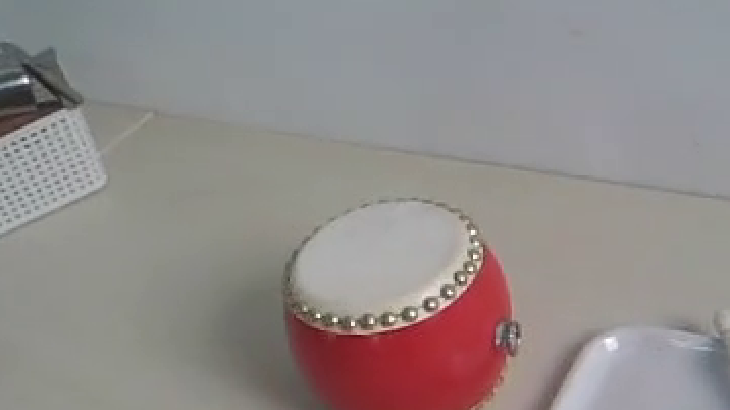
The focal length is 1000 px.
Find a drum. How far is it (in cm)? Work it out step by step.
Position in the image: (402, 327)
Edge pixels: (299, 368), (500, 268)
Size in pixels = √((500 − 299)² + (368 − 268)²) = 225 px
True size ≈ 13.6 cm
Distance from the camera = focal length × true size / size in pixels = 1000 × 13.6 / 225 = 60.4 cm
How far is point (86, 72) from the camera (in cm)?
118.4
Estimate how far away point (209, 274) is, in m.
0.853
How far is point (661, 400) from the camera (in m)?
0.594
